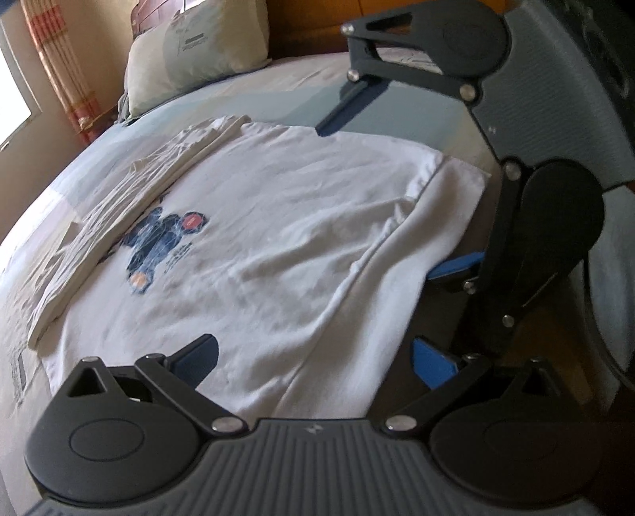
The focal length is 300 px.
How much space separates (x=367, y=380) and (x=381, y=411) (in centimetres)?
1.9

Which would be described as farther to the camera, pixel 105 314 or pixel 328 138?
pixel 328 138

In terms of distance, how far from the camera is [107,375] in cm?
7.0

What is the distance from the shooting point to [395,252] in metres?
0.19

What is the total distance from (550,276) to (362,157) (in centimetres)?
21.1

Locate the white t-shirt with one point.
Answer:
[278,222]

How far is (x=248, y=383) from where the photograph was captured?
0.520 ft

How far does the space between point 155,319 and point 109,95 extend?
98.93 inches

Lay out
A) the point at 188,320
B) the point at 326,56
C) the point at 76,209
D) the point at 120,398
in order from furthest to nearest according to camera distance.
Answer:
the point at 326,56, the point at 76,209, the point at 188,320, the point at 120,398

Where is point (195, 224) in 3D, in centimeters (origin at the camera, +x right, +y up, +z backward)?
(-11.6, 4.2, -27.1)

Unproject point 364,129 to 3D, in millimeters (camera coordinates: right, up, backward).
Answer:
(57, 156, -306)

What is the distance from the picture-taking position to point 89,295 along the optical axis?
257mm

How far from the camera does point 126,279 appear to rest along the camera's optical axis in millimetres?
252

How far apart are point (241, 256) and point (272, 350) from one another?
0.09 metres

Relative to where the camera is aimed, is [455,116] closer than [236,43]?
Yes

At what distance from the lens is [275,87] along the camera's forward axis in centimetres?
51.0

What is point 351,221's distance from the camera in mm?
215

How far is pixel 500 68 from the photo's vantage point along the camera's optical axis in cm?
8.3
